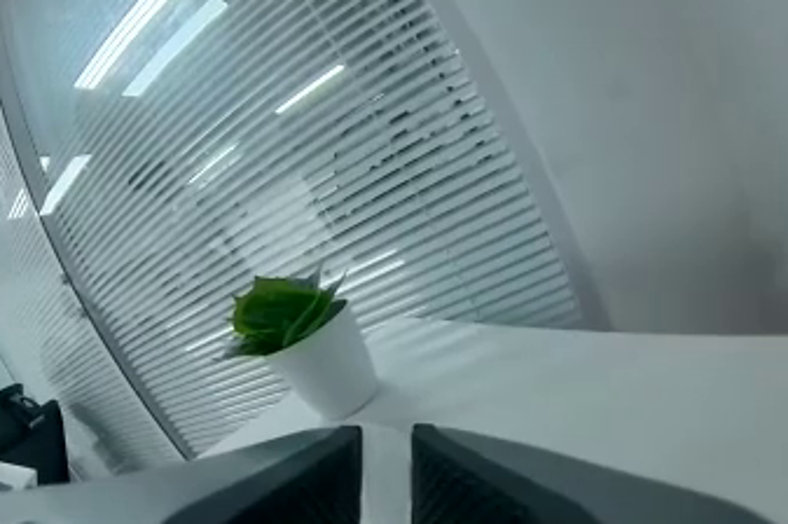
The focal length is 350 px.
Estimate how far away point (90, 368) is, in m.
0.860
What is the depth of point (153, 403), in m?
0.828
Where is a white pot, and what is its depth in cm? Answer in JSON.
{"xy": [330, 370], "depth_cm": 33.7}
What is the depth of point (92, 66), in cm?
62.2
